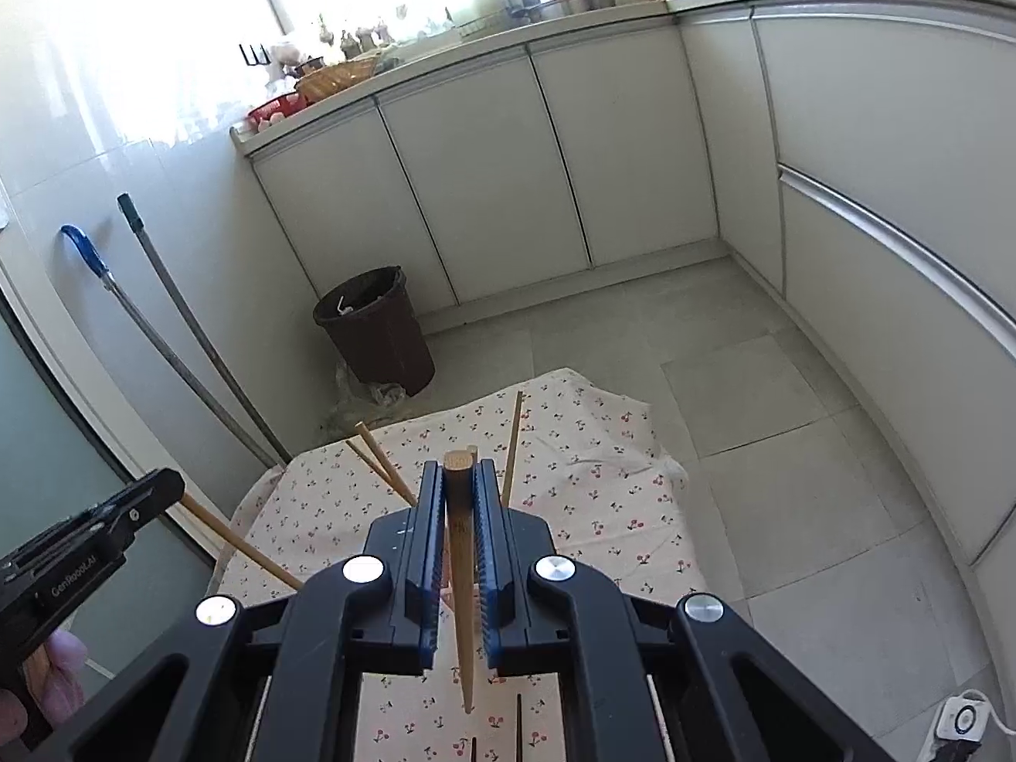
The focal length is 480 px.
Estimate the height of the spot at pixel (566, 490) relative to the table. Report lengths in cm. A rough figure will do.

0

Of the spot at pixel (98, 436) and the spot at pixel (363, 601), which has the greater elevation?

spot at pixel (363, 601)

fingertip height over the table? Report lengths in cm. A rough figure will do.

34

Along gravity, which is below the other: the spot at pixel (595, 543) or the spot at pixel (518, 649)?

spot at pixel (595, 543)

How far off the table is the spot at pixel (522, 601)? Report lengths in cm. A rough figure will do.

37

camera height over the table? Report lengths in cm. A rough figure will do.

44

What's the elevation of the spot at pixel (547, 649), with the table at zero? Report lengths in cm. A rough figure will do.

37

